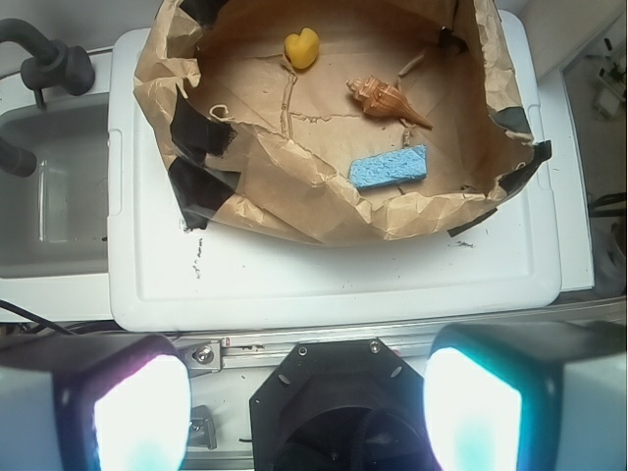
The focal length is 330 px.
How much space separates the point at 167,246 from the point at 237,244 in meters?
0.062

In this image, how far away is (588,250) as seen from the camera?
28.2 cm

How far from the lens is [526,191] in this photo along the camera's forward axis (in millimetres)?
285

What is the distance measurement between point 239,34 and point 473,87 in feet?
0.724

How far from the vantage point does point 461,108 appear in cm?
29.7

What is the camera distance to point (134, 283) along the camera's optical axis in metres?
0.276

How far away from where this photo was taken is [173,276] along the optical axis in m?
0.278

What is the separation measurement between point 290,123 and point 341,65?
0.251ft

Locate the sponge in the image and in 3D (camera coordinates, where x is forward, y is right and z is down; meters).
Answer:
(390, 165), at (0.276, 0.079, -0.064)

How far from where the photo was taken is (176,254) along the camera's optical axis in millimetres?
280

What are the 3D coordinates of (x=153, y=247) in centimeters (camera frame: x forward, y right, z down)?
(28.0, -12.6, 0.6)

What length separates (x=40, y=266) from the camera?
284mm

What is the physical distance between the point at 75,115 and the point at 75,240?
0.399 feet

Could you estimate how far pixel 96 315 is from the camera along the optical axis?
0.278 metres

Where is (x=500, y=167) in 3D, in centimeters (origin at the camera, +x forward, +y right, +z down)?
(21.6, 14.0, -5.0)
